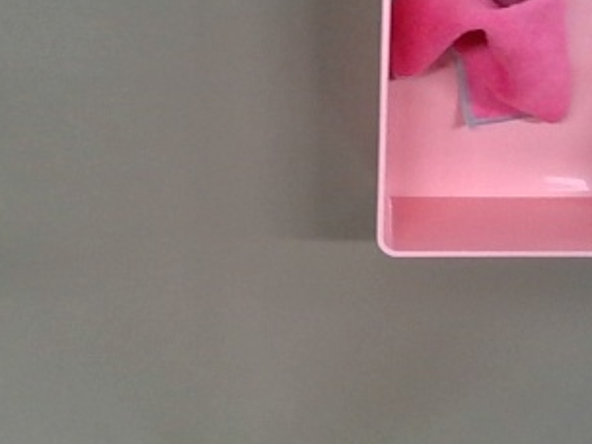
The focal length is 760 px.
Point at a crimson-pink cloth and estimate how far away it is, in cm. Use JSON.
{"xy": [497, 12], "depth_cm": 48.4}
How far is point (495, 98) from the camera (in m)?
0.588
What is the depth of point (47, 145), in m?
0.611
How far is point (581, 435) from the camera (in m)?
0.714
